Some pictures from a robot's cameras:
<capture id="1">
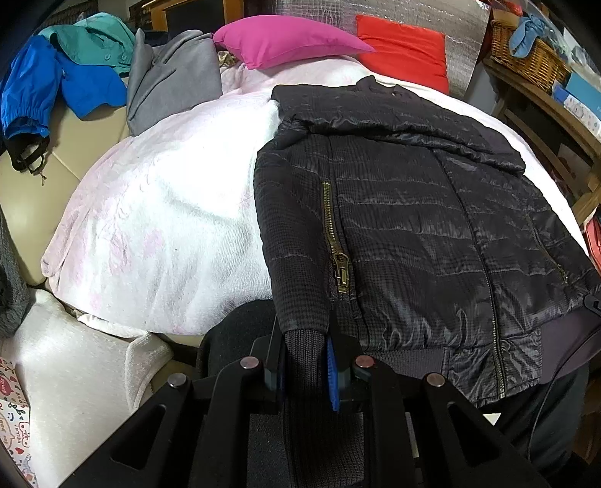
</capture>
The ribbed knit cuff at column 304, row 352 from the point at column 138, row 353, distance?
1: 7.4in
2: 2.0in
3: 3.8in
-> 1
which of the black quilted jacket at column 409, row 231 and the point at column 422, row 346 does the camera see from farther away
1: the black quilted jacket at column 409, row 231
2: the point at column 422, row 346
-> 1
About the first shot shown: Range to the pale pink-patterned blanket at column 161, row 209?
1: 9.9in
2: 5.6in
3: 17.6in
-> 1
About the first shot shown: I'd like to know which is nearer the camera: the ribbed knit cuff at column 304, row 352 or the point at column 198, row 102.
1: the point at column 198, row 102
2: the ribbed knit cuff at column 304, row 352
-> 2
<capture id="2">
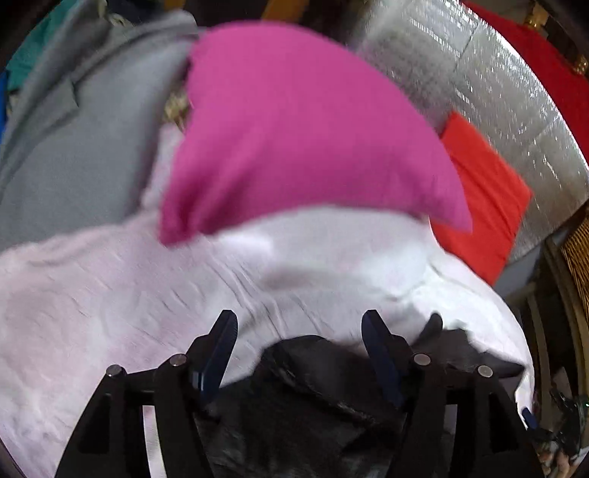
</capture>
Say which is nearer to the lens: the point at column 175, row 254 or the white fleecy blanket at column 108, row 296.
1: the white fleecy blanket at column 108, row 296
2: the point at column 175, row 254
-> 1
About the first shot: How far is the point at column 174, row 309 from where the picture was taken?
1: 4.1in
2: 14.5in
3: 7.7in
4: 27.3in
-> 3
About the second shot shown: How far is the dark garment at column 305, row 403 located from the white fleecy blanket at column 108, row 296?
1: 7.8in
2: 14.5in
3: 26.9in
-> 1
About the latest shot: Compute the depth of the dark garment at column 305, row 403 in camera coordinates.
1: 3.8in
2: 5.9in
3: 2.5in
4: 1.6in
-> 2
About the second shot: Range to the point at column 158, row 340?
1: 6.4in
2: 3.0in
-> 1
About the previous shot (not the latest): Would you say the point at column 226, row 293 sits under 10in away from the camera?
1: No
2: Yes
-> 2
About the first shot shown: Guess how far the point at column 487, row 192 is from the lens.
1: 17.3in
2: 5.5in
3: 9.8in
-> 3
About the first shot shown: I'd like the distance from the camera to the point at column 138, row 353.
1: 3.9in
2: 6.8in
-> 2
